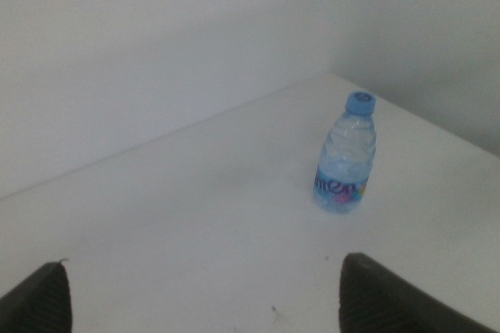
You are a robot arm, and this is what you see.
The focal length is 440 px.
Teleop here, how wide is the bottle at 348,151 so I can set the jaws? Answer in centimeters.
5.9

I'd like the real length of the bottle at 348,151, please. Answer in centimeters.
16.0

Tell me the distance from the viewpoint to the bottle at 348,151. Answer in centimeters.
52.9

